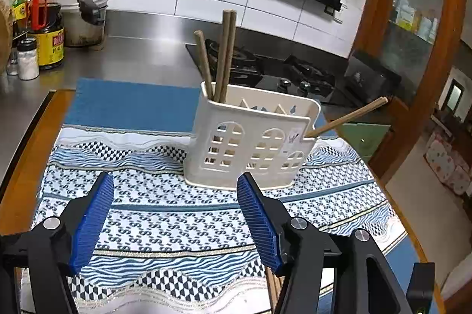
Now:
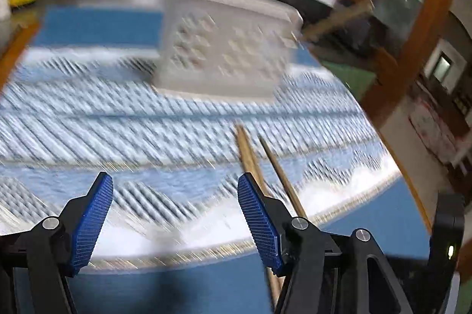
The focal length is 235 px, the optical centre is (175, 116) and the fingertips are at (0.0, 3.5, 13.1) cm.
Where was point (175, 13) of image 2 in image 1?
[208, 120]
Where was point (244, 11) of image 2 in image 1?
[269, 116]
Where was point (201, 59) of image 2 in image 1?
[230, 157]
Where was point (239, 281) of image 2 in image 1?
out of view
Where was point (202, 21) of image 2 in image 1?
[232, 127]
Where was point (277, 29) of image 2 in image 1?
[297, 127]
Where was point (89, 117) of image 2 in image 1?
[127, 206]
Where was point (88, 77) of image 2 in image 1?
[124, 166]
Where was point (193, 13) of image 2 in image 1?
[224, 121]
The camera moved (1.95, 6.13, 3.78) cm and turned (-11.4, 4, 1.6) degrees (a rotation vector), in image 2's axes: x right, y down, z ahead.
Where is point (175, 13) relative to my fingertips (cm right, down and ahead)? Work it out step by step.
Same point in image 1: (208, 120)
Lens distortion: too large to triangulate
Depth by eye: about 24.1 cm
Right of the camera: about 0.0 cm
Down from the camera: about -11.3 cm
Offset = (right, down, depth) - fingertips = (0.0, -11.3, 24.1) - (0.0, 3.5, 13.1) = (0.0, -14.8, 11.0) cm
Between the fingers? no
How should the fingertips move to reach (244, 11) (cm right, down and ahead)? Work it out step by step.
Same point in image 1: (269, 116)
Lens distortion: too large to triangulate
Depth by eye: about 23.6 cm
Right of the camera: about 7.7 cm
Down from the camera: about -11.7 cm
Offset = (right, down, depth) - fingertips = (7.7, -11.7, 23.6) - (0.0, 3.5, 13.1) = (7.7, -15.2, 10.5) cm
Between the fingers? no
